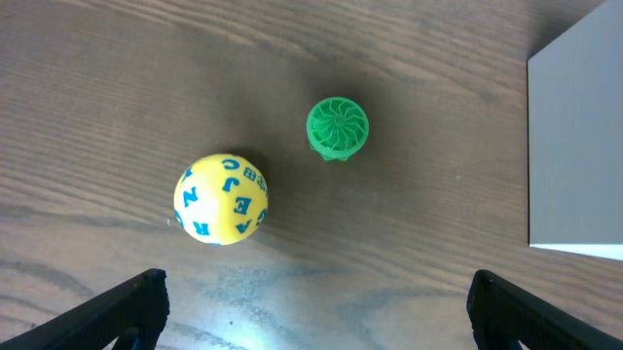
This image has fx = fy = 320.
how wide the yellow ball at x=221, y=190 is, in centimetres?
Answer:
6.1 centimetres
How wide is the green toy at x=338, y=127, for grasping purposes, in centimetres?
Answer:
5.0 centimetres
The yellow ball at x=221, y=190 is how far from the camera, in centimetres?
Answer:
20.4 centimetres
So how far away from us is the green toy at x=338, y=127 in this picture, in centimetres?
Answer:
25.7 centimetres
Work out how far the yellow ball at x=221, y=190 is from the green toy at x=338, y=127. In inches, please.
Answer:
4.2 inches
